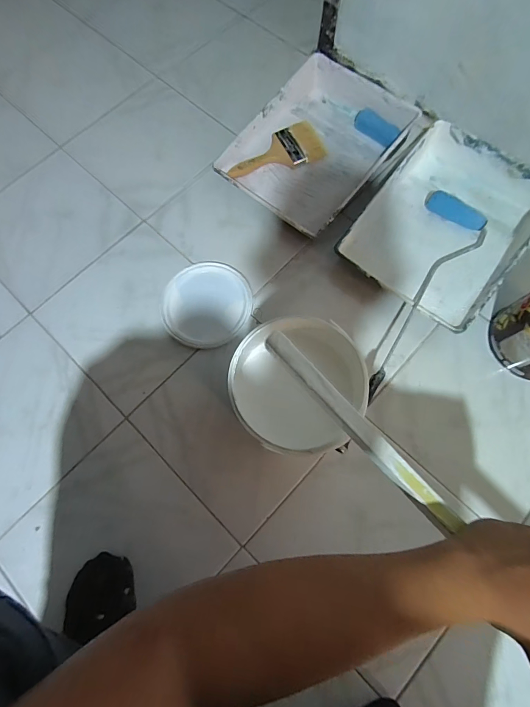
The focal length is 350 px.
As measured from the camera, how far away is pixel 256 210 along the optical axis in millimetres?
752

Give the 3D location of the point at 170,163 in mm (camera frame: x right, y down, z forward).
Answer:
(-220, -445, 811)

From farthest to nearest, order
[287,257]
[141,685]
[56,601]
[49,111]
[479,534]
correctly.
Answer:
1. [49,111]
2. [287,257]
3. [56,601]
4. [479,534]
5. [141,685]

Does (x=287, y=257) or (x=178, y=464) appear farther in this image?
(x=287, y=257)

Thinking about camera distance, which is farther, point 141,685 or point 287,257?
point 287,257

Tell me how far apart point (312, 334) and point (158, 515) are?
0.403m

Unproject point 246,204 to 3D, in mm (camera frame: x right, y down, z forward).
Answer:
(-41, -325, 756)

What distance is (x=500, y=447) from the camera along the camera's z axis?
0.620m

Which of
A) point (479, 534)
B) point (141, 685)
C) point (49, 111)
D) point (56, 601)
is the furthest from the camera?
point (49, 111)

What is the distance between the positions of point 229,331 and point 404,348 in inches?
13.13

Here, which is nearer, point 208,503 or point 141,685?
point 141,685

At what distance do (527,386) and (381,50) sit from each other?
0.817 m

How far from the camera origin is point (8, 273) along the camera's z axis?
2.440 feet

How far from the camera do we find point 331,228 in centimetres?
72.5

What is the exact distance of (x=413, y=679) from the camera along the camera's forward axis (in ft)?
1.707

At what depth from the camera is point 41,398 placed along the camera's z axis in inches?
25.92

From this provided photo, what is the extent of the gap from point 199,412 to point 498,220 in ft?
2.398

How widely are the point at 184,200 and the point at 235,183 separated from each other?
121 millimetres

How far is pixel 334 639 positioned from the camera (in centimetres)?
25.8

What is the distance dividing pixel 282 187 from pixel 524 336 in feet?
1.773

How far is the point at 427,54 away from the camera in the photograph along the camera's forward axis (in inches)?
29.84

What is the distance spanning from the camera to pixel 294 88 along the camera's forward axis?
0.816 metres

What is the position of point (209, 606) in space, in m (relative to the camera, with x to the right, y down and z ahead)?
(-0.039, 0.179, 0.245)
